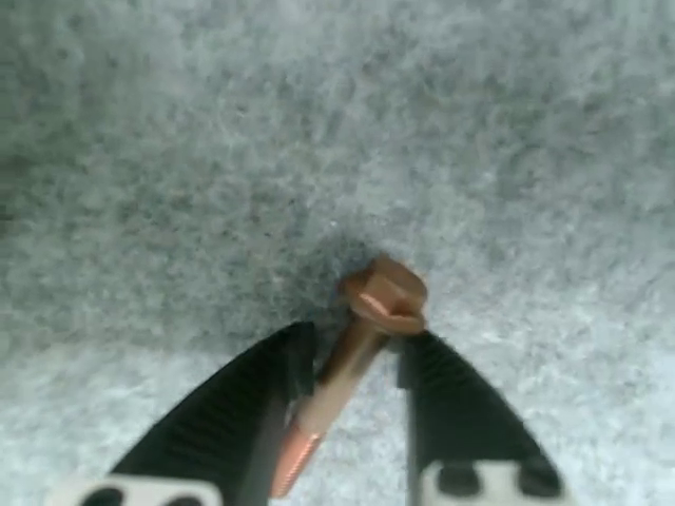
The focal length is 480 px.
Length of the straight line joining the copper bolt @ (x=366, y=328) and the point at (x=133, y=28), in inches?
3.0 in
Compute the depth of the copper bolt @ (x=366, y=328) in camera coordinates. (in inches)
4.4 in
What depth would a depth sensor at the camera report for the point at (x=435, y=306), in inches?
4.8 in
